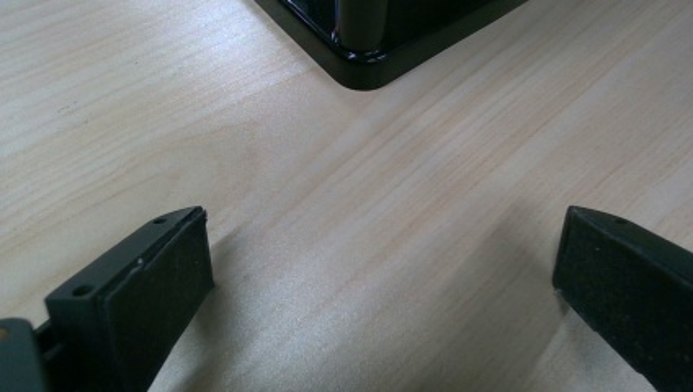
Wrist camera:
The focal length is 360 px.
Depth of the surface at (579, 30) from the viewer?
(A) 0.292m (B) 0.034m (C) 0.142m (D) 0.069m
C
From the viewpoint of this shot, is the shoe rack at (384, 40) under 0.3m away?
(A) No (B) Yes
B
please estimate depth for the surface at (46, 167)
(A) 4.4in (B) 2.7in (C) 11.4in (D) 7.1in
A
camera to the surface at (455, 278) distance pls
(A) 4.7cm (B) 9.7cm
B
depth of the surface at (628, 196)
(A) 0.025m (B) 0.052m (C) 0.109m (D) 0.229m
C
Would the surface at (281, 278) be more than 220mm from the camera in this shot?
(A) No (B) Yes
A
